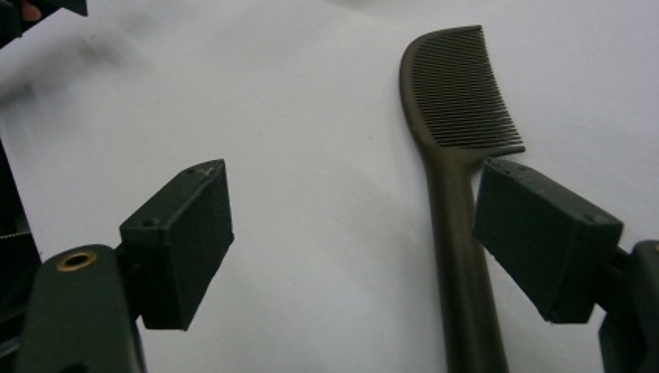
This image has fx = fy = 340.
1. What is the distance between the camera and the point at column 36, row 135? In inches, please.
11.9 in
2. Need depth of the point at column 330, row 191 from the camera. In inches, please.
7.0 in
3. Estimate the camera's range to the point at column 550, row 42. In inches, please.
7.4 in
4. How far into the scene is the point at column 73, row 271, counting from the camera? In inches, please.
2.5 in
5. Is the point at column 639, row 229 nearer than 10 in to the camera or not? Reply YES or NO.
YES
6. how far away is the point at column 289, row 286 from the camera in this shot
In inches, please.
6.1 in
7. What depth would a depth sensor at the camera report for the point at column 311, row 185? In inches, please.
7.2 in
